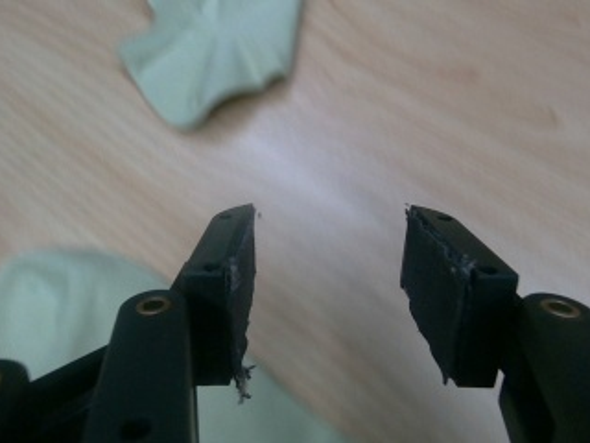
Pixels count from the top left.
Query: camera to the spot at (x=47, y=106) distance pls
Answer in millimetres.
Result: Its depth is about 188 mm.
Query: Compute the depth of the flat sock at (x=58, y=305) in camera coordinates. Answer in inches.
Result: 6.0 in.
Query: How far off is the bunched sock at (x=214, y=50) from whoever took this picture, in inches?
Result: The camera is 7.3 in from the bunched sock at (x=214, y=50).
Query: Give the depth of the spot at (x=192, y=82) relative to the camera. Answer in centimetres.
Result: Roughly 18.5 cm.
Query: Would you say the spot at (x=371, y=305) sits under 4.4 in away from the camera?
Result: no
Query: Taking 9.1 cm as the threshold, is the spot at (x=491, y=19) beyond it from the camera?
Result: yes
